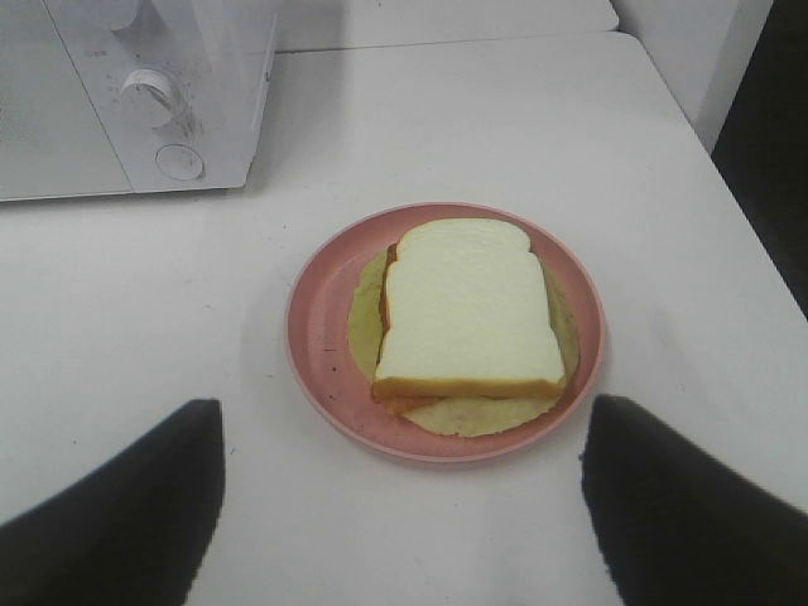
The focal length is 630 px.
I need to know whether the boxy white microwave oven is less than 30 inches from the hand's fingertips. Yes or no? -> Yes
I need to know whether the round button at (178,160) is less than 7 inches from the hand's fingertips. Yes or no? -> No
I need to know whether the pink plate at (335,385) is less than 20 inches from the hand's fingertips. Yes or no? -> Yes
